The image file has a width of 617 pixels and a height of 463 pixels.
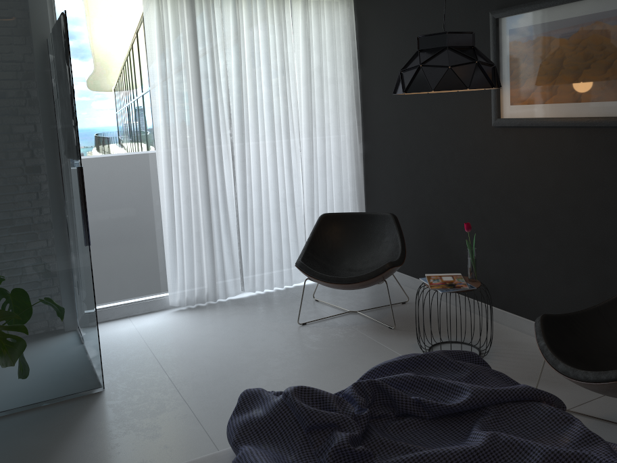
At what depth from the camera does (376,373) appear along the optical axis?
2.12 metres

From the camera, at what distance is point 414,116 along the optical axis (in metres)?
4.59

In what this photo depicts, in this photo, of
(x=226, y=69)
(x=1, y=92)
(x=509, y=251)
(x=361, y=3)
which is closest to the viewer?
(x=1, y=92)

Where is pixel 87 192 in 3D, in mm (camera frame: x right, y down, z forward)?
(-1646, -292, 4425)

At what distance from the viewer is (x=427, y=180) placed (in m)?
4.58

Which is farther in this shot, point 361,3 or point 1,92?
point 361,3

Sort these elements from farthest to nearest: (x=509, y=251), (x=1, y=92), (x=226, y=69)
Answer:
(x=226, y=69)
(x=509, y=251)
(x=1, y=92)

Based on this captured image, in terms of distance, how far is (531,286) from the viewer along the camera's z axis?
382cm

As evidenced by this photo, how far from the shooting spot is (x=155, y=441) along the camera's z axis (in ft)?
9.51

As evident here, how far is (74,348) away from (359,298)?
7.33ft

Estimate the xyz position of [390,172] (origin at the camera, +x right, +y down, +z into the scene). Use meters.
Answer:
(0.69, -0.49, 5.00)

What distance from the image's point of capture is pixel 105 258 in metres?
4.57

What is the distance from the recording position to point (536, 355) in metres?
3.59

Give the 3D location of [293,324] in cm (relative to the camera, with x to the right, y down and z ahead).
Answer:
(-11, 66, 432)

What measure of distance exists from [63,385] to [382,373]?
6.73ft

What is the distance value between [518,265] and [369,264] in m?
1.09

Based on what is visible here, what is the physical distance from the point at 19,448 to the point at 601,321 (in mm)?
2859

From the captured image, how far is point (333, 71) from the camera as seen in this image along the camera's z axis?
16.5 ft

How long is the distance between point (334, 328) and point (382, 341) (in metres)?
0.40

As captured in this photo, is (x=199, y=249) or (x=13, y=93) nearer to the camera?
(x=13, y=93)

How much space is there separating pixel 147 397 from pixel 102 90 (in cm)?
229

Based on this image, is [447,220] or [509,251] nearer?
[509,251]

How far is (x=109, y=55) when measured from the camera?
4.33 m
